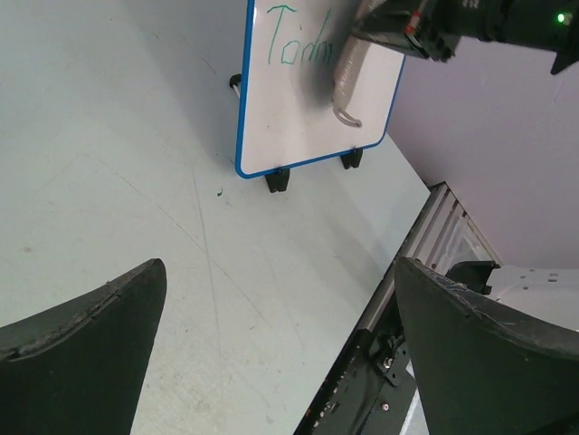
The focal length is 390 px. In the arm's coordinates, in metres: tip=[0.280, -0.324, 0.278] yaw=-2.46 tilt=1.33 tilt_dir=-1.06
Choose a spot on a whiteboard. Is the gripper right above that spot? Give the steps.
Whiteboard: at (292, 133)
Where the gripper would land: (118, 332)
Error right in the picture: about 0.156 m
Error up in the picture: about 0.242 m
Picture right, in the arm's axes = (cos(yaw), sin(yaw)) = (cos(-2.46), sin(-2.46)) = (-0.777, -0.630)
Picture up, in the arm's axes = (-sin(yaw), cos(yaw)) = (0.630, -0.777)
Move = error right * picture right + error up * picture up = 0.156 * (-0.777, -0.630) + 0.242 * (0.630, -0.777) = (0.031, -0.286) m
New position = tip + move = (0.280, -0.324) + (0.031, -0.286) = (0.311, -0.610) m
Distance to move = sqrt(0.031^2 + (-0.286)^2) = 0.288 m
Lined up (within 0.02 m)? 0.288 >= 0.02, so no
